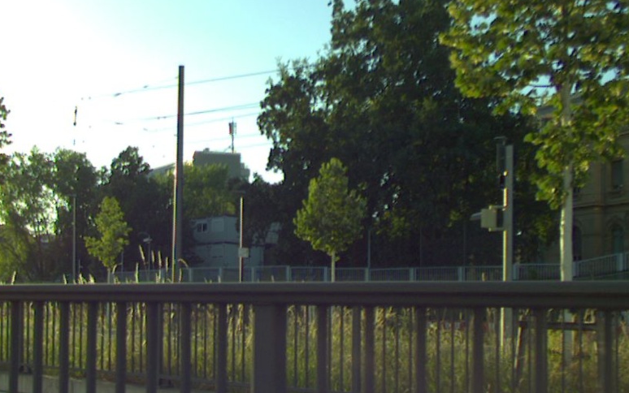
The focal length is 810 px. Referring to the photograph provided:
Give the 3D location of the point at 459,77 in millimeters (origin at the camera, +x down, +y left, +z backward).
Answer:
(-1136, -1392, -8776)

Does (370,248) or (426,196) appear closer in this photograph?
(426,196)

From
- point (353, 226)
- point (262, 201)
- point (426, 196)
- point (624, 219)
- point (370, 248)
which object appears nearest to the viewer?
point (353, 226)

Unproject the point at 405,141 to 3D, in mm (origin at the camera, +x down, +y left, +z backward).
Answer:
(-2932, -4941, -48727)

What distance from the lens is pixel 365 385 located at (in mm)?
7916

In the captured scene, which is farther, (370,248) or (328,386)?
(370,248)

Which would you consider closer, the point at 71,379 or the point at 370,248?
the point at 71,379

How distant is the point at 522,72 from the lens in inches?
346

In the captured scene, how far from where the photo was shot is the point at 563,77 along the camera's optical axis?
9131mm

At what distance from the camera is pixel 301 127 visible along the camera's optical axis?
5102 centimetres

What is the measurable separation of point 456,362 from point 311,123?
140 feet

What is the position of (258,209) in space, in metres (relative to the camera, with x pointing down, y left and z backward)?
(0.87, 3.88, -56.06)

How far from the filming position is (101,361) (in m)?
9.91

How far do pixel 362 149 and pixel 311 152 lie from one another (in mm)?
3743

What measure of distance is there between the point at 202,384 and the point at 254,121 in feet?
142

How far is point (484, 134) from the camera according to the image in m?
47.4

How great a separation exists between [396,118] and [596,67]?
42.9 meters

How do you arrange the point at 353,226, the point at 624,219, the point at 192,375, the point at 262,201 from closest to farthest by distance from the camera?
the point at 192,375 < the point at 353,226 < the point at 262,201 < the point at 624,219

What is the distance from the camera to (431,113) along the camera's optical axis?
153ft

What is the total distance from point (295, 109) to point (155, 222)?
2907 cm

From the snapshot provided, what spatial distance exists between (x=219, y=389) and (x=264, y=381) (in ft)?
1.88

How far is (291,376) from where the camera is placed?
8.72 metres

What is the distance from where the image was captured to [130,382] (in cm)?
931
